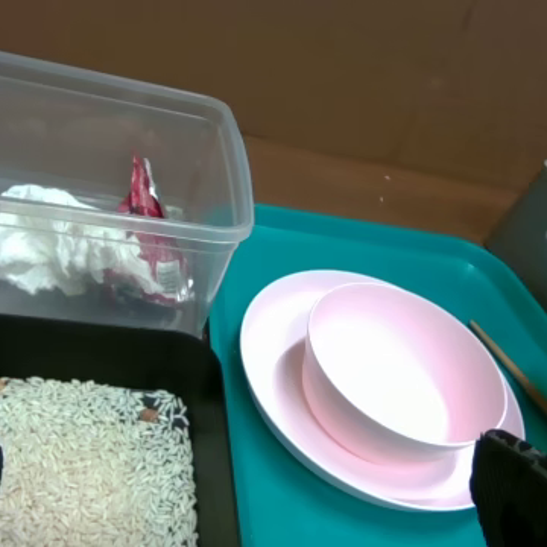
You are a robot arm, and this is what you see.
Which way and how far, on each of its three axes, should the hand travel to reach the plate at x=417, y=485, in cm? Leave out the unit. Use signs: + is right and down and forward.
(10.0, 15.3, 12.3)
